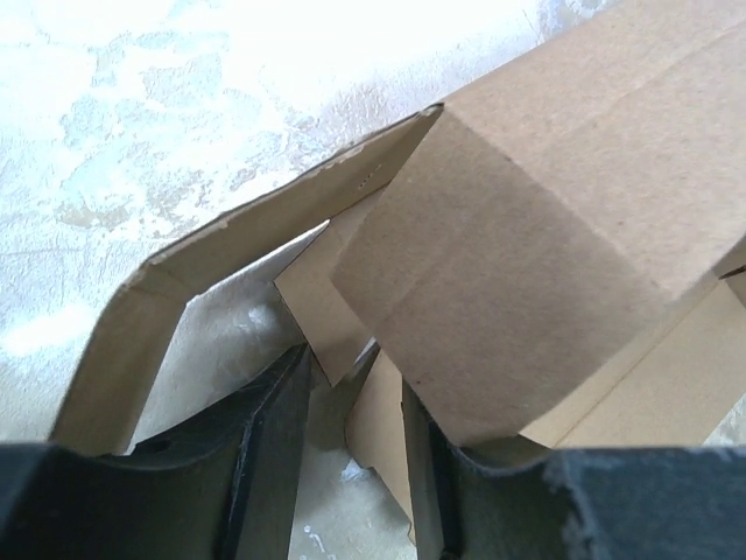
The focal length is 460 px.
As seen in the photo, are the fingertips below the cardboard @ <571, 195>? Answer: Yes.
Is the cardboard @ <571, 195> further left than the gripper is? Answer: No.
